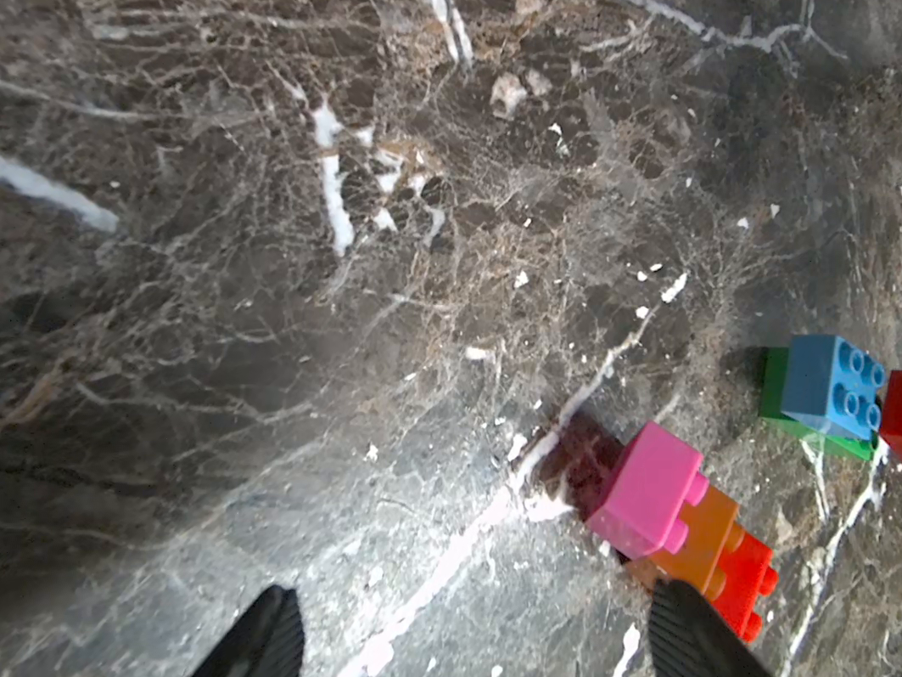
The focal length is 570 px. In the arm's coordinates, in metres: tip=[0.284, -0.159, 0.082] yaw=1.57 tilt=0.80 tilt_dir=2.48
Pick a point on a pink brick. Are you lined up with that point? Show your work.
Pink brick: at (654, 480)
Going straight down, the gripper lands at: (330, 515)
Gap right in the picture ≈ 0.093 m
Gap up in the picture ≈ 0.004 m
Picture right, in the arm's axes = (cos(yaw), sin(yaw)) = (cos(1.57), sin(1.57)) = (0.001, 1.000)
Picture up, in the arm's axes = (-sin(yaw), cos(yaw)) = (-1.000, 0.001)
Move = gap right × picture right + gap up × picture up = 0.093 × (0.001, 1.000) + 0.004 × (-1.000, 0.001) = (-0.004, 0.093) m
Goal = tip + move = (0.284, -0.159) + (-0.004, 0.093) = (0.280, -0.066) m
Distance to move = √((-0.004)² + 0.093²) = 0.093 m
Lined up (within 0.02 m)? 0.093 ≥ 0.02, so no
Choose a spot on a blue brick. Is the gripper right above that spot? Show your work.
Blue brick: at (835, 377)
Going straight down, the gripper lands at: (330, 515)
Gap right in the picture ≈ 0.190 m
Gap up in the picture ≈ 0.032 m
Picture right, in the arm's axes = (cos(yaw), sin(yaw)) = (cos(1.57), sin(1.57)) = (0.001, 1.000)
Picture up, in the arm's axes = (-sin(yaw), cos(yaw)) = (-1.000, 0.001)
Move = gap right × picture right + gap up × picture up = 0.190 × (0.001, 1.000) + 0.032 × (-1.000, 0.001) = (-0.032, 0.190) m
Goal = tip + move = (0.284, -0.159) + (-0.032, 0.190) = (0.252, 0.031) m
Distance to move = √((-0.032)² + 0.190²) = 0.193 m
Lined up (within 0.02 m)? 0.193 ≥ 0.02, so no
